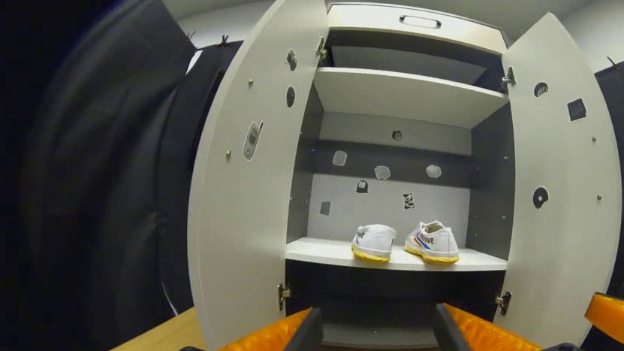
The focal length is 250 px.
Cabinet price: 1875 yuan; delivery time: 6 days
### What distance is the open shoe cabinet at (x=408, y=95) from the camera at (cm)? No need to be exact. Return JSON.
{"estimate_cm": 60}

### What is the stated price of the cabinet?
The stated price of the cabinet is 1875 yuan.

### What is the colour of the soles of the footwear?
Yellow

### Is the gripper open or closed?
Open

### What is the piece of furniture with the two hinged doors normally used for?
Storing items

